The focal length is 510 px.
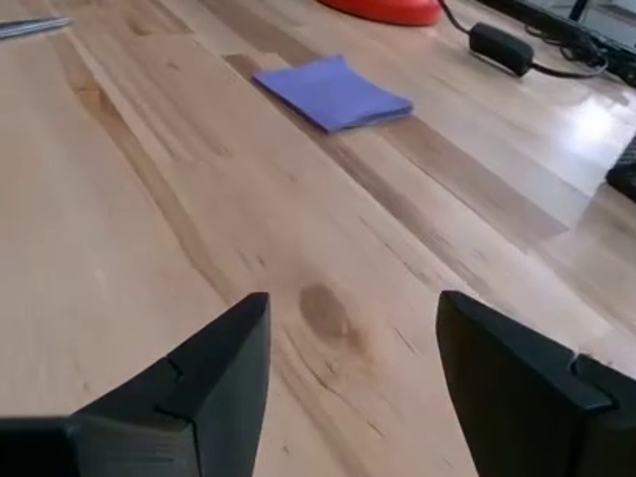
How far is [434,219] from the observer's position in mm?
242

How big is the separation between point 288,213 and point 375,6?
0.321 metres

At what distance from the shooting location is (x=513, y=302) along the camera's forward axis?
0.208 metres

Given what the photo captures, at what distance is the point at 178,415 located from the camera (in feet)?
0.189

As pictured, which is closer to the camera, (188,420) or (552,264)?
(188,420)

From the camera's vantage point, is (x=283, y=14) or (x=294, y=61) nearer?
(x=294, y=61)

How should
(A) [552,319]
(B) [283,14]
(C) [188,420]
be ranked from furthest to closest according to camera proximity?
(B) [283,14] → (A) [552,319] → (C) [188,420]

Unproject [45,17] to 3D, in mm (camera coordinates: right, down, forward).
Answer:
(-179, -145, 324)

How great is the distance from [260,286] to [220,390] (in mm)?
120

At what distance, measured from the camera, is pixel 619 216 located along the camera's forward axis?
0.281 m

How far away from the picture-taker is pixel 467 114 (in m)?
0.346

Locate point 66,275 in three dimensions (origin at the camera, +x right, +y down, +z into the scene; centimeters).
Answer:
(-8.6, 1.3, 17.2)

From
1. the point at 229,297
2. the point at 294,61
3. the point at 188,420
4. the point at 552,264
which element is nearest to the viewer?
the point at 188,420

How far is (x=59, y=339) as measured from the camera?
6.02 inches

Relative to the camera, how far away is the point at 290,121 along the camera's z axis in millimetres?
287

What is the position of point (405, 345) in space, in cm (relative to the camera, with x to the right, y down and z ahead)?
(3.1, 3.8, 17.9)

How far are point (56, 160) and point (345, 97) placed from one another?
0.176 meters

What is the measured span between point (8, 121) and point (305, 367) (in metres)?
0.184

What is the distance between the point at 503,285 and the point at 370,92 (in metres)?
0.169

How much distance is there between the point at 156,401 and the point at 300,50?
35.4 centimetres

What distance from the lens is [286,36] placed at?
0.392 metres

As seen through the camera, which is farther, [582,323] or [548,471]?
[582,323]

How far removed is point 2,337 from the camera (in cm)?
14.9
